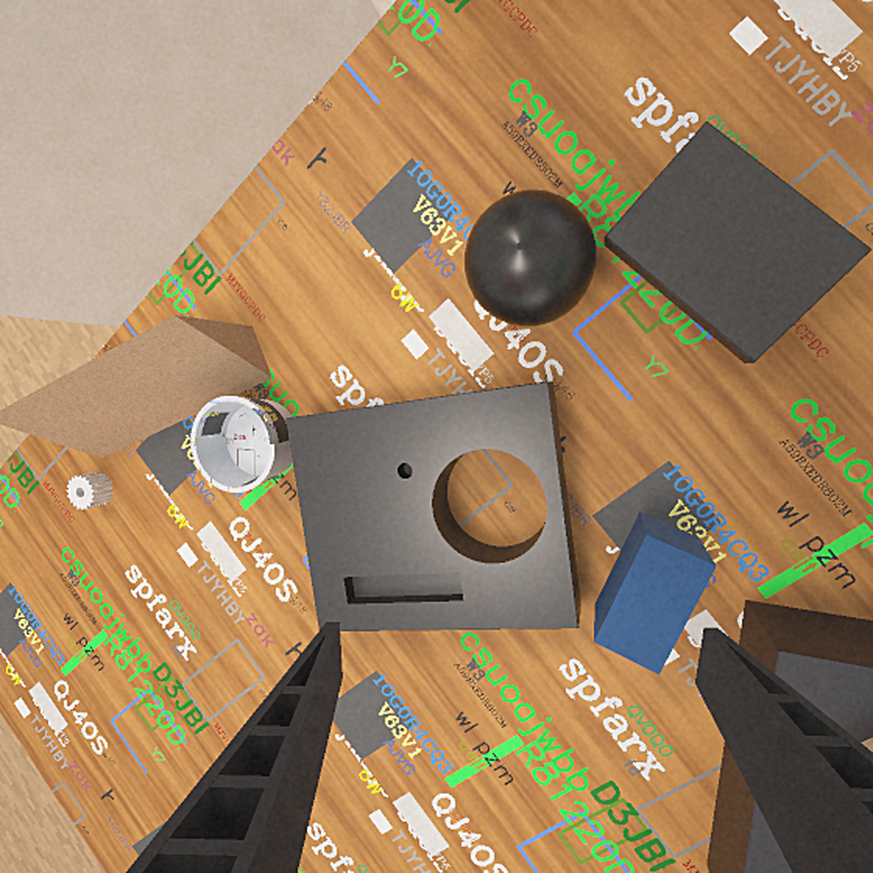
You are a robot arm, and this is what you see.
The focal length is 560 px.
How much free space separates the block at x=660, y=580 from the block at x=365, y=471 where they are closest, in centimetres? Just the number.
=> 0.7
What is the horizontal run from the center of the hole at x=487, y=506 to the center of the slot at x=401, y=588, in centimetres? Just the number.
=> 6.2
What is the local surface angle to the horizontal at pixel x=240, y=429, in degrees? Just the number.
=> 0
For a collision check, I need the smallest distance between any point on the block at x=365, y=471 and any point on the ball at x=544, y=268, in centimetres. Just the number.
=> 2.5
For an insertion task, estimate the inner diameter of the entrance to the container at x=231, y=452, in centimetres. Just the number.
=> 4.6
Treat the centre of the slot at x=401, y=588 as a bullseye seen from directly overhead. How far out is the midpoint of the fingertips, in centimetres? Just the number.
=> 8.5
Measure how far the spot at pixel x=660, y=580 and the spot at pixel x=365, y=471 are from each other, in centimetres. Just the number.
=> 14.2
